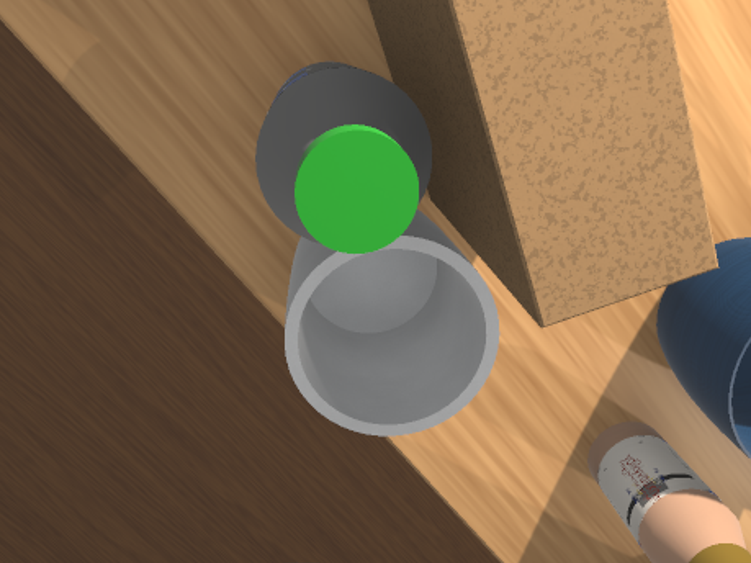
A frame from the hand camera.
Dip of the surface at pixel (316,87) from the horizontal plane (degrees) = 68
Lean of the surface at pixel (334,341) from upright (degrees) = 3
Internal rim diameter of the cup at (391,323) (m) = 0.071
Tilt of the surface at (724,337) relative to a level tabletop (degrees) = 89
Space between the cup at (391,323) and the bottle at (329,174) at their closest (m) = 0.006
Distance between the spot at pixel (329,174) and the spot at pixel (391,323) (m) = 0.204
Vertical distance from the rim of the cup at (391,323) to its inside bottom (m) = 0.091
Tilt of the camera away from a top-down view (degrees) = 19
